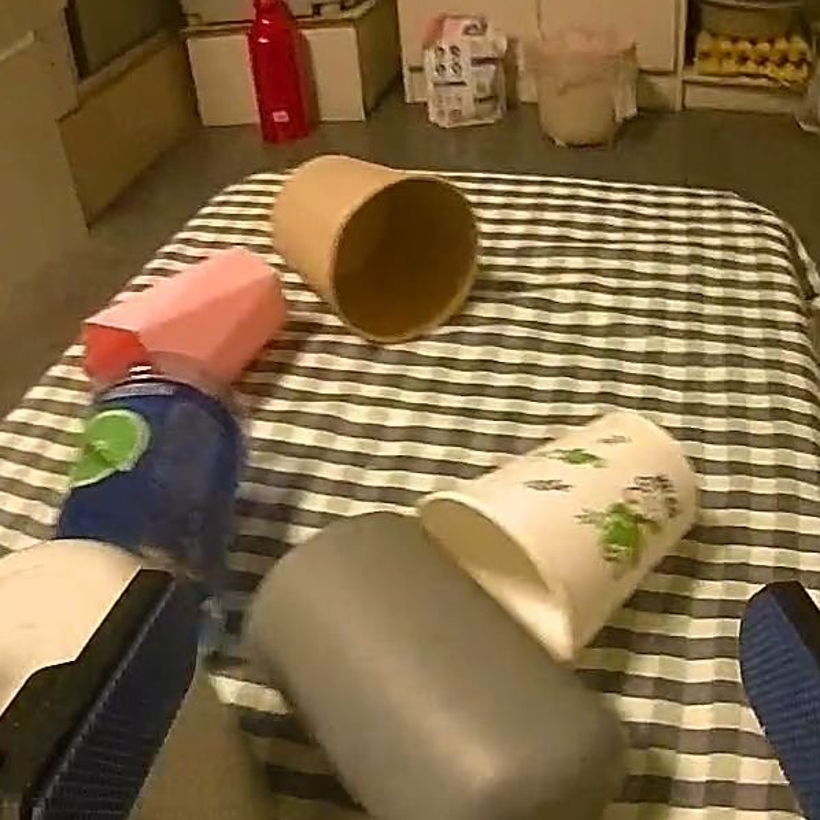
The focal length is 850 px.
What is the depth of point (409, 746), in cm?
19.7
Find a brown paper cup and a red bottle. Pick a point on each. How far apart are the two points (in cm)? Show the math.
Brown paper cup: pixel (383, 248), depth ≈ 47.9 cm
Red bottle: pixel (279, 63), depth ≈ 192.0 cm
Gap in the image plane ≈ 77.1 cm
Depth gap = 192.0 − 47.9 = 144.1 cm
Straight-line distance = √(gap in the image plane² + depth gap²) = √(77.1² + 144.1²) = 163.4 cm
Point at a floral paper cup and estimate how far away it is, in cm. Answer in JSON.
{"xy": [568, 520], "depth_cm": 24.8}
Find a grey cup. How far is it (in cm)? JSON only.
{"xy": [446, 705], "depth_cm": 20.0}
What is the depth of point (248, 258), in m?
0.41
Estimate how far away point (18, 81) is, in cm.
140.7
